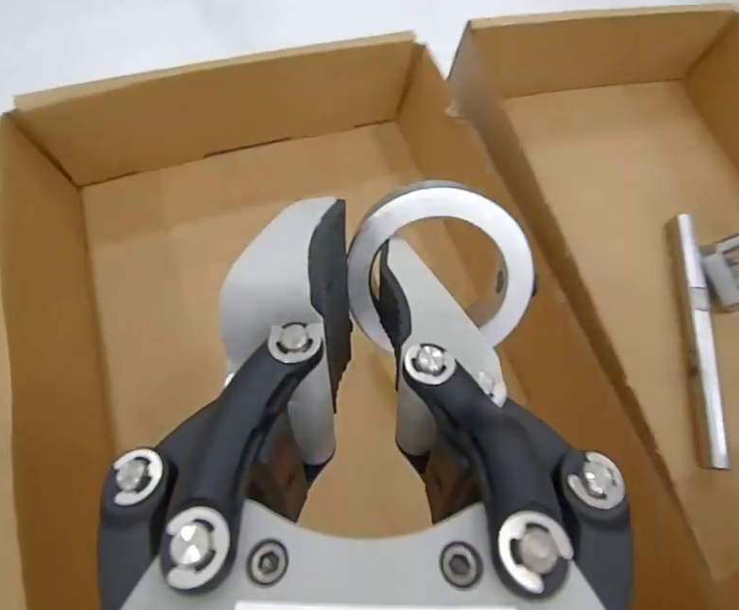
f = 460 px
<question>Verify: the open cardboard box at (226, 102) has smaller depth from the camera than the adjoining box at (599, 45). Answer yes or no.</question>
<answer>Yes.</answer>
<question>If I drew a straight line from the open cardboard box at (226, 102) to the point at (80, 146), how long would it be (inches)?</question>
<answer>Approx. 3 in.</answer>
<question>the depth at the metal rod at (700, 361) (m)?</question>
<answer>Approx. 0.26 m.</answer>
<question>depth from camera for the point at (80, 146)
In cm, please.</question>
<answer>Approx. 23 cm.</answer>
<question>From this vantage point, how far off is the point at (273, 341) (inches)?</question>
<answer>Approx. 4 in.</answer>
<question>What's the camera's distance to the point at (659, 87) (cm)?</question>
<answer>Approx. 33 cm.</answer>
